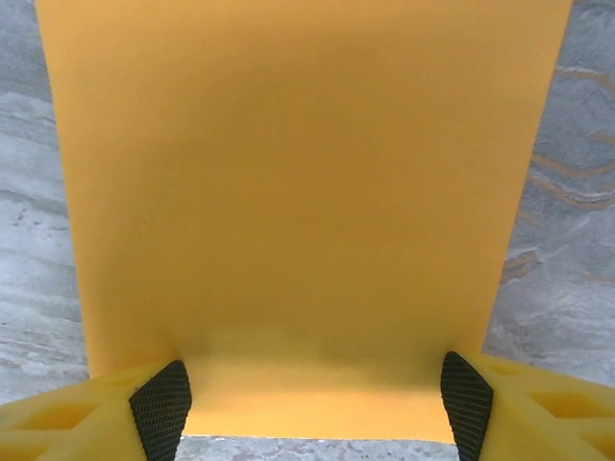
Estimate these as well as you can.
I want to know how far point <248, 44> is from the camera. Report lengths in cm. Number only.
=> 6.9
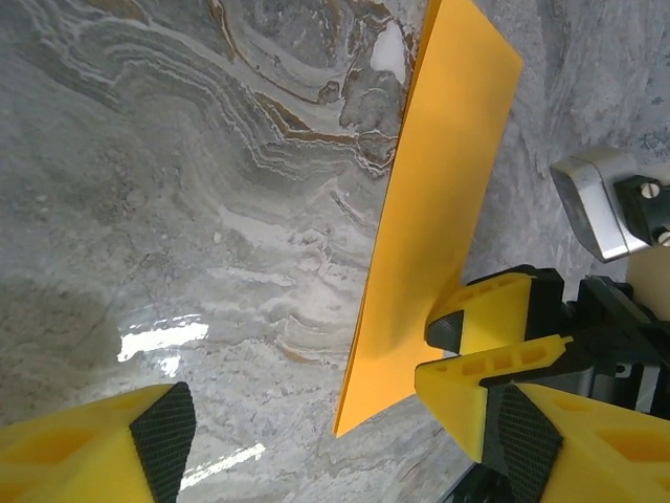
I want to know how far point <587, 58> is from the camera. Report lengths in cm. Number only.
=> 32.1
